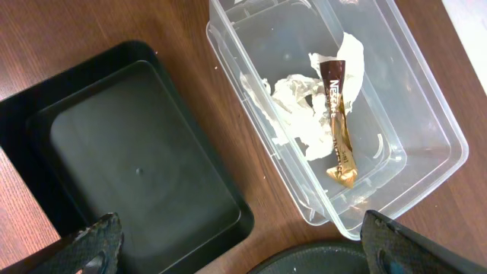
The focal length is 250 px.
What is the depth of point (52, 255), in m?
0.06
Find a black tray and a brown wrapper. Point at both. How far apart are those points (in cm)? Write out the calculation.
Black tray: pixel (105, 144), depth ≈ 30.9 cm
Brown wrapper: pixel (344, 172), depth ≈ 33.8 cm
Gap in the image plane ≈ 31.4 cm
Depth gap = 33.8 − 30.9 = 2.9 cm
Straight-line distance = √(gap in the image plane² + depth gap²) = √(31.4² + 2.9²) = 31.5 cm
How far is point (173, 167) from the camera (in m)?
0.32
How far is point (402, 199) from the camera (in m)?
0.27
